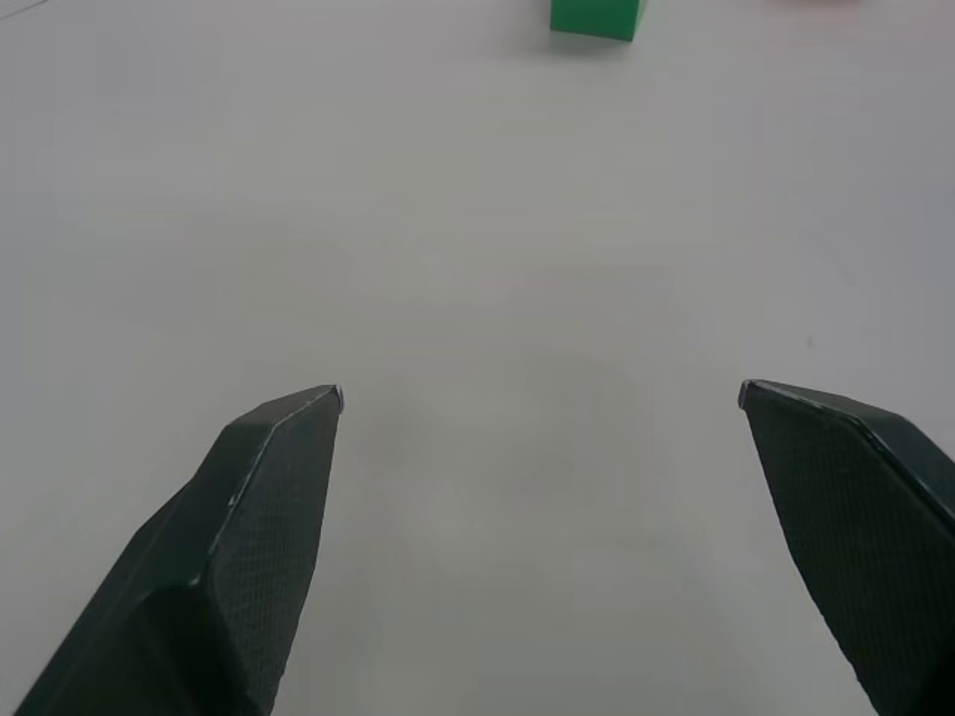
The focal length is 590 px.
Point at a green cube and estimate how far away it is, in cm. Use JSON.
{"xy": [602, 23], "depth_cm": 21.3}
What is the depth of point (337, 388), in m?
0.101
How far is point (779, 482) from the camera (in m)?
0.089
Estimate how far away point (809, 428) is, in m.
0.081
